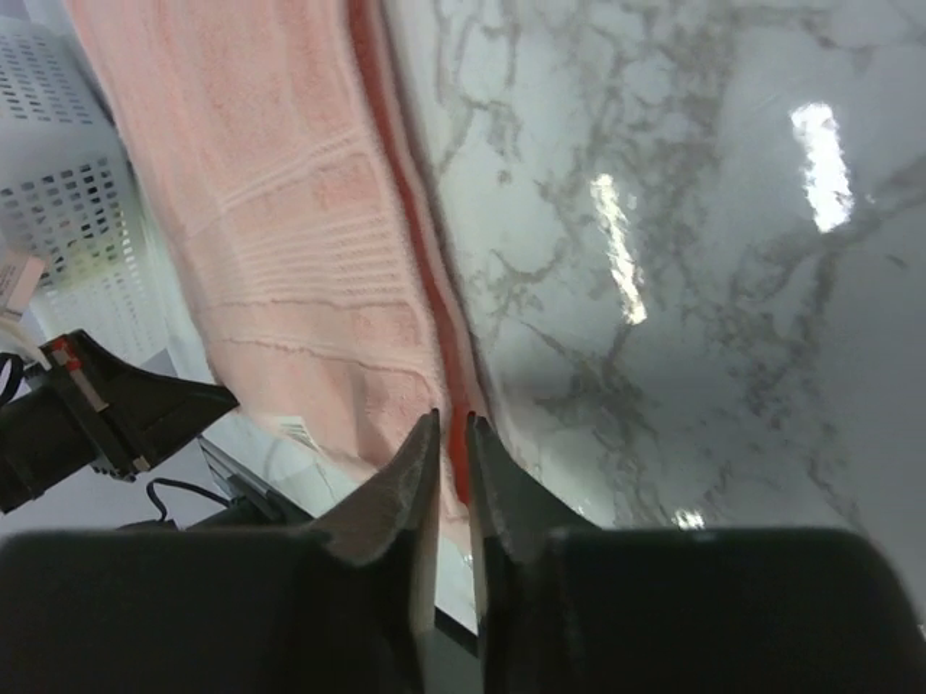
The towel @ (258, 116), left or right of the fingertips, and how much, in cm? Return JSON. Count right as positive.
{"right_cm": -7}
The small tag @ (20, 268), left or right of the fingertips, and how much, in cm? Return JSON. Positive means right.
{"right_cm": -26}
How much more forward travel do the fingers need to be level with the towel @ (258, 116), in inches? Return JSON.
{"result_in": 5}
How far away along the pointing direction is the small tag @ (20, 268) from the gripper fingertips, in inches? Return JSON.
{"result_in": 7}
